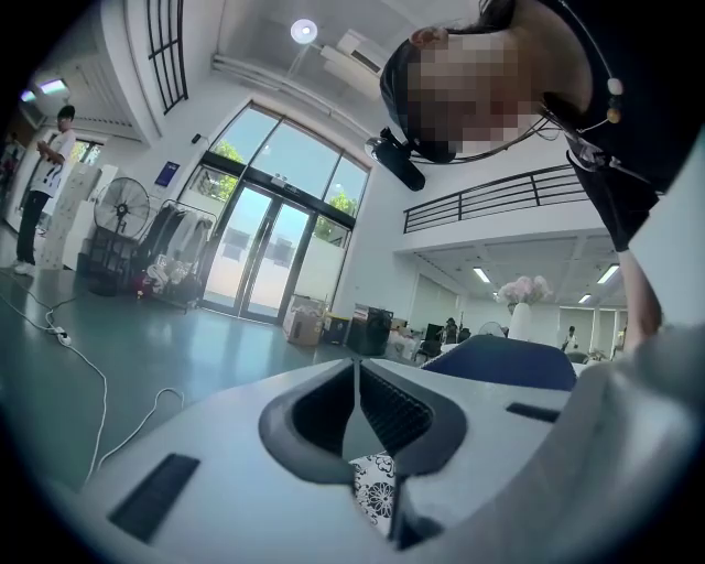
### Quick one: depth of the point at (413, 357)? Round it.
approx. 3.34 meters

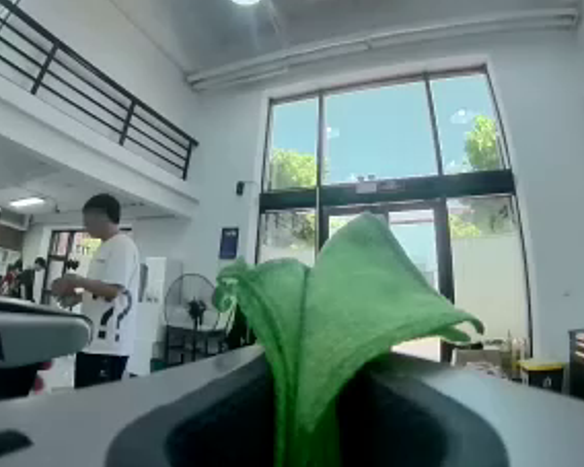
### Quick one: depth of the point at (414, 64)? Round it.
approx. 3.69 meters

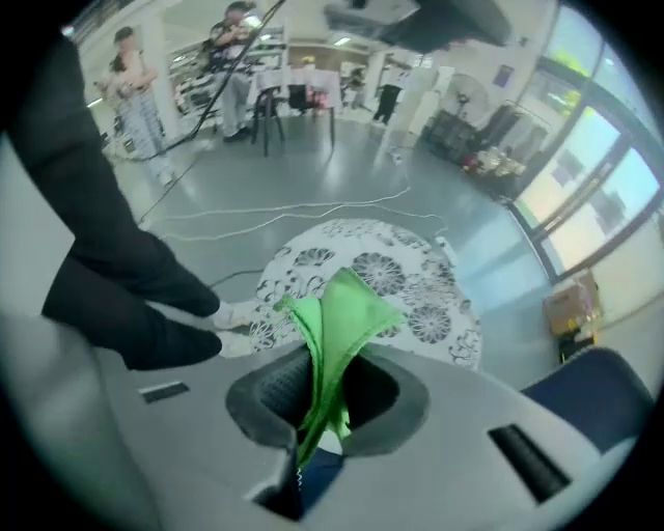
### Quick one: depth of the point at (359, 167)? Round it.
approx. 1.27 meters

